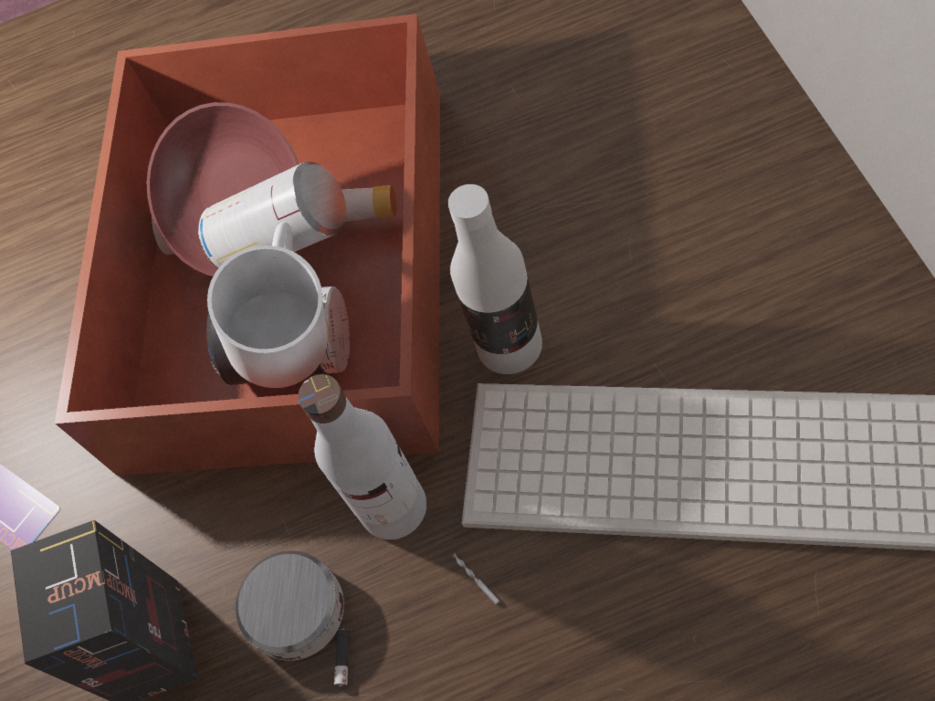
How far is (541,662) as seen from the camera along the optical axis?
923mm

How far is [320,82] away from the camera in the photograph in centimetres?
117.2

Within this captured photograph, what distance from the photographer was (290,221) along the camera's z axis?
3.181 ft

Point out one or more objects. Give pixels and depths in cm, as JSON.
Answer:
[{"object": "battery", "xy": [341, 657], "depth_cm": 94.0}, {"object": "can", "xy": [271, 206], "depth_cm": 97.3}]

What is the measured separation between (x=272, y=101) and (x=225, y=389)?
316 mm

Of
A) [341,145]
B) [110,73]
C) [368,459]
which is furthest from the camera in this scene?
[110,73]

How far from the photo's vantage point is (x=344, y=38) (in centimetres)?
111.6

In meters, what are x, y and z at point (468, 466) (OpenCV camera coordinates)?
(0.001, 0.100, 0.995)

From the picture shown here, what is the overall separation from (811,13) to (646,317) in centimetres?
31.2

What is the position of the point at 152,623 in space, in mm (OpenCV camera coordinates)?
(-245, 213, 905)

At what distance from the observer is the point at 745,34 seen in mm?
1176

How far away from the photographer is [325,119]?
121.2 cm

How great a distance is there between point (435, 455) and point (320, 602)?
16.5 centimetres

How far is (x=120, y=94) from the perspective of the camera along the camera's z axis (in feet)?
3.663

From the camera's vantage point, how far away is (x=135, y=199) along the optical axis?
3.714 feet

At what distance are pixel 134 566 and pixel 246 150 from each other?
1.305 ft

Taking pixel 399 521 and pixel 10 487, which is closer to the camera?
pixel 399 521

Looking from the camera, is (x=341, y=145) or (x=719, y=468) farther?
(x=341, y=145)
